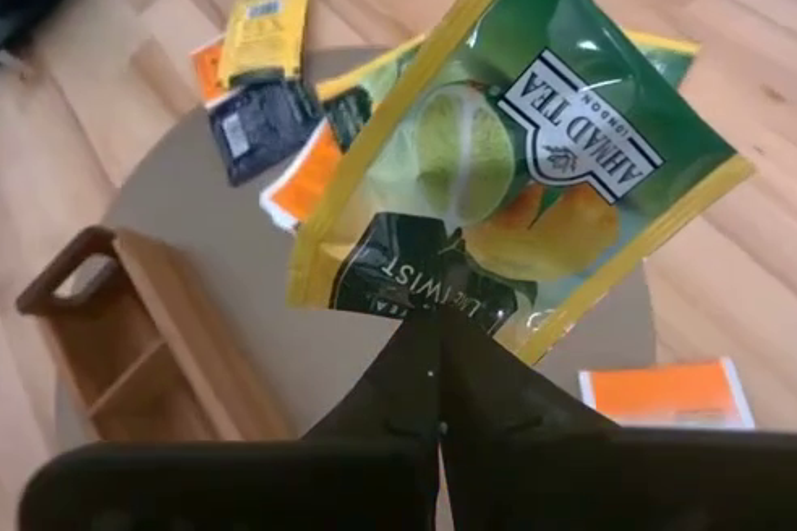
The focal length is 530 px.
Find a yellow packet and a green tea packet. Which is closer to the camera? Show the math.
Yellow packet: at (268, 18), depth ≈ 36.7 cm
Green tea packet: at (535, 161), depth ≈ 9.0 cm
Comparison: 9.0 < 36.7
Answer: green tea packet
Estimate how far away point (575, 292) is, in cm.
10.2
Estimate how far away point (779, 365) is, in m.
0.222
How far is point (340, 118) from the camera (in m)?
0.326
